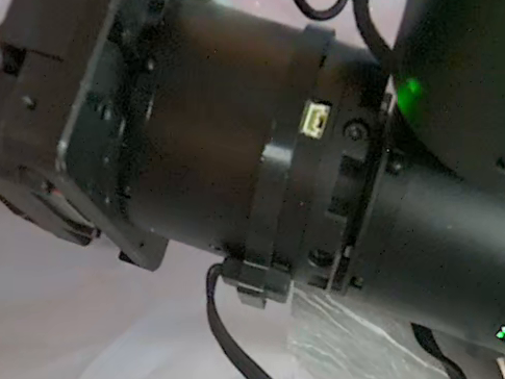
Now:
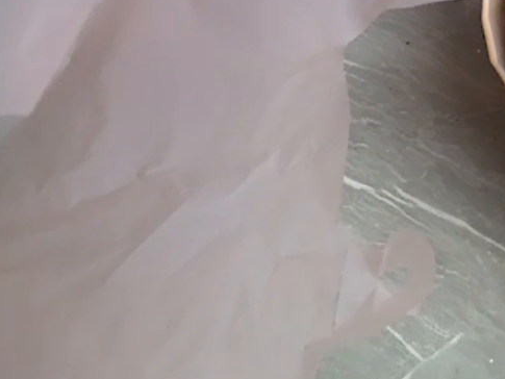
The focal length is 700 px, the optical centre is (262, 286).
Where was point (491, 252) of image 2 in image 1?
[405, 361]
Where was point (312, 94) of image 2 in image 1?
hidden
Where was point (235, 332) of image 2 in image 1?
out of view
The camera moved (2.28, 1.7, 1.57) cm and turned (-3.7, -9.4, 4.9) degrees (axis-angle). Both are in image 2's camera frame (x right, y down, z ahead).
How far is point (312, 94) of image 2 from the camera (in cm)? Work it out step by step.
Match in image 1: hidden, so can't triangulate
Depth ≈ 28.4 cm
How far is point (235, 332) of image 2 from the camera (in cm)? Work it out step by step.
Match in image 1: out of view, so can't triangulate
Depth ≈ 25.2 cm
